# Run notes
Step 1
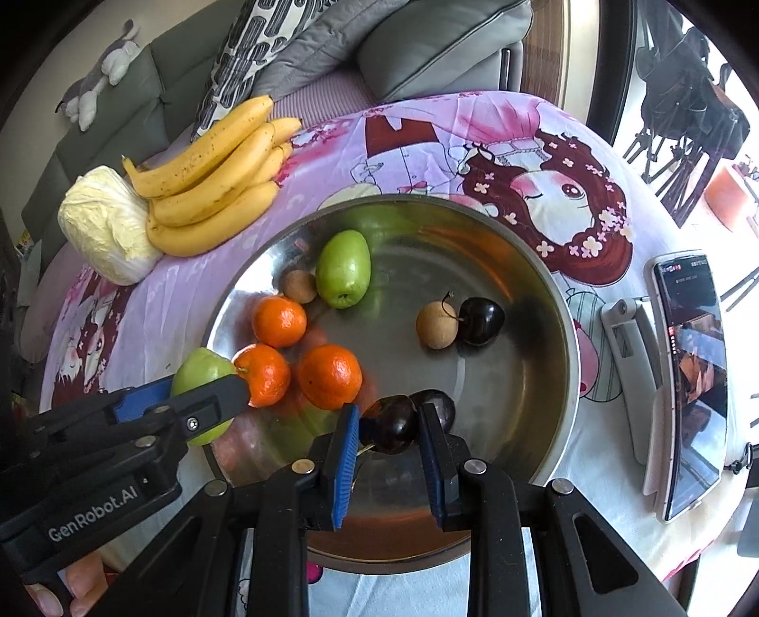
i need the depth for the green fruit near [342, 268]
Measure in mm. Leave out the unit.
174
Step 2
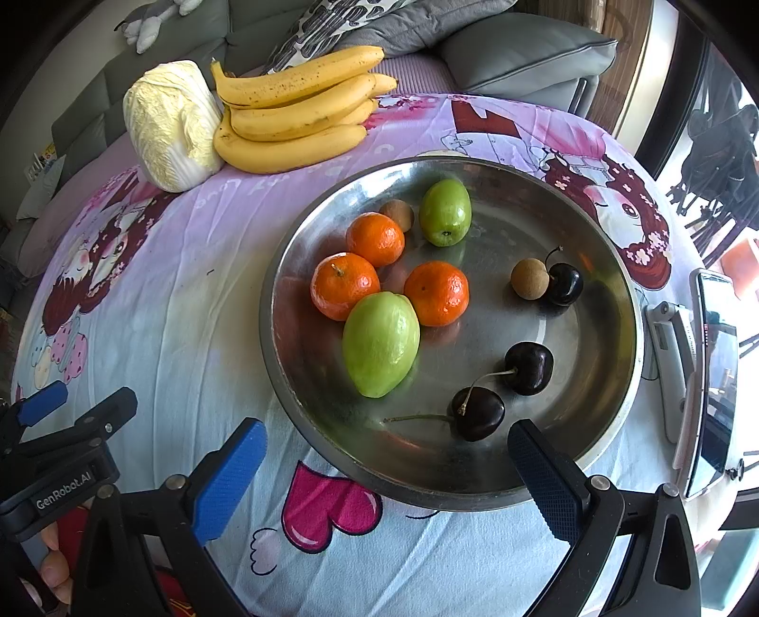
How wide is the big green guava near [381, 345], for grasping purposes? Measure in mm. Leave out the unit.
38
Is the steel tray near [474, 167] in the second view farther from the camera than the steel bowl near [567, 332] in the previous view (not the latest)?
Yep
